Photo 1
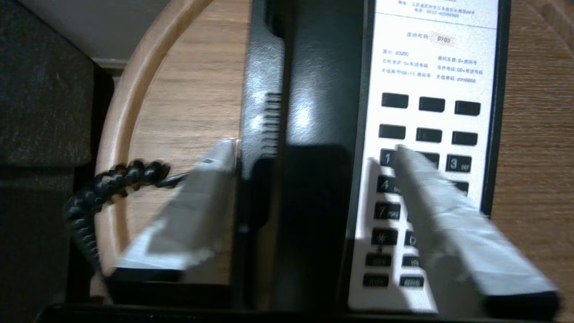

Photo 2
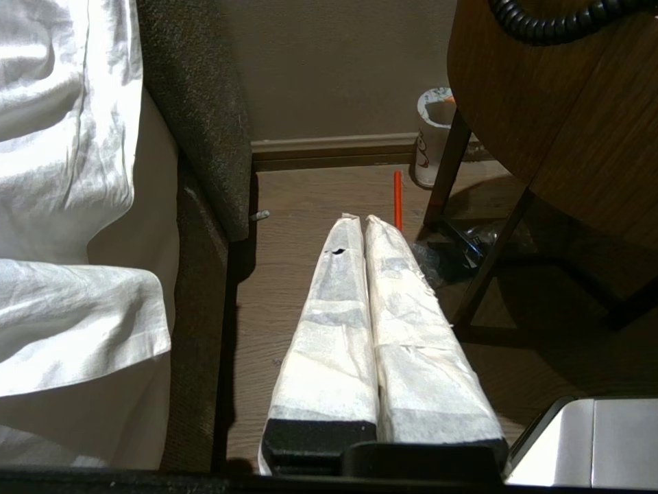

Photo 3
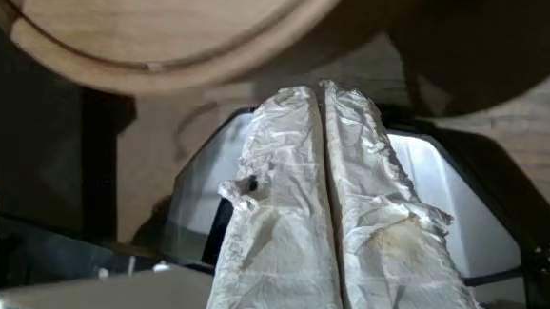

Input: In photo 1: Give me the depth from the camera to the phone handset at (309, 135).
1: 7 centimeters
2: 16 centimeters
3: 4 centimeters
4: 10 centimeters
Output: 2
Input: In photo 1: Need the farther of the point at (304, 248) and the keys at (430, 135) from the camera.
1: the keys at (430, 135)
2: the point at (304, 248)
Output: 1
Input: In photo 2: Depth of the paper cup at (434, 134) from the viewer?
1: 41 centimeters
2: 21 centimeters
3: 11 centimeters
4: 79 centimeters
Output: 4
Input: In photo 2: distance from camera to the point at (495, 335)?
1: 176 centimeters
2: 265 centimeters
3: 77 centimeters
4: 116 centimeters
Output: 3
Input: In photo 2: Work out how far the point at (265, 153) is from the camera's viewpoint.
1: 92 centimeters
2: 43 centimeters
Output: 1
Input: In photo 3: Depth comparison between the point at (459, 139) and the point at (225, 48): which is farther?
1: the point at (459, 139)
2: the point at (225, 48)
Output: 1
